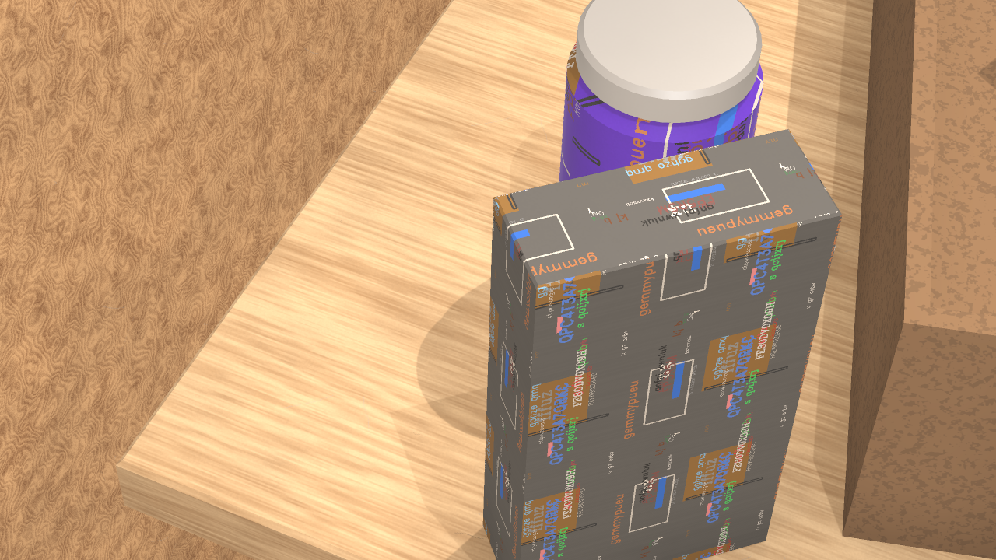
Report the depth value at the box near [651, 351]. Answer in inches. 22.5
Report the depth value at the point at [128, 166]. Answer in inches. 37.6
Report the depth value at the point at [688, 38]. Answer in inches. 26.3
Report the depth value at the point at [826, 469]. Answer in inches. 27.7
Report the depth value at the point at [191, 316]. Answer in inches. 42.8
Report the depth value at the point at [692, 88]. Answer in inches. 25.6
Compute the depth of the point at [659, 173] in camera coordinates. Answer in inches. 22.0
